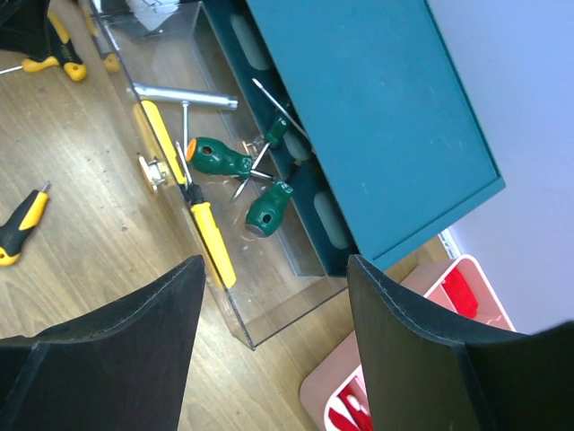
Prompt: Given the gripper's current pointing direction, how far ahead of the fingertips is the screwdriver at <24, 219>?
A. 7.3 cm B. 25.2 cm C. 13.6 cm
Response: C

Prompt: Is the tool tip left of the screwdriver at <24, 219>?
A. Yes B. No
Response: B

